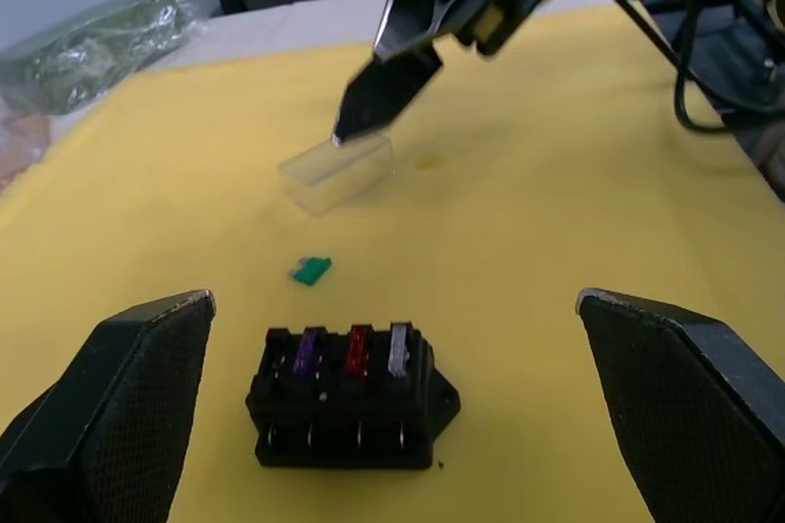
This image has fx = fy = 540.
* **est. length of the small black rectangular fuse box:** 7.6 centimetres
* **the small black rectangular fuse box width (real):** 4.8 centimetres
* **measured distance the small black rectangular fuse box to the loose green blade fuse:** 11.2 centimetres
